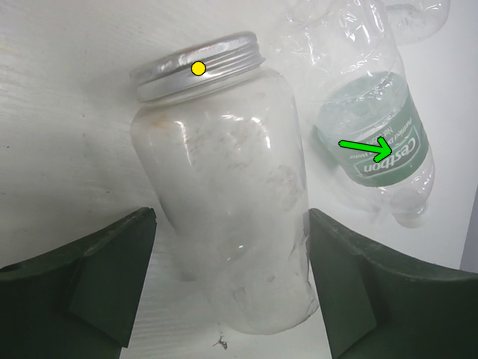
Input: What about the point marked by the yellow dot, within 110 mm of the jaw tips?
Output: yes
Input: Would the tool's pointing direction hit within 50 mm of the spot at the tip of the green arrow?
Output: no
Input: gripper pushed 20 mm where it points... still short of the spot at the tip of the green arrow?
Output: yes
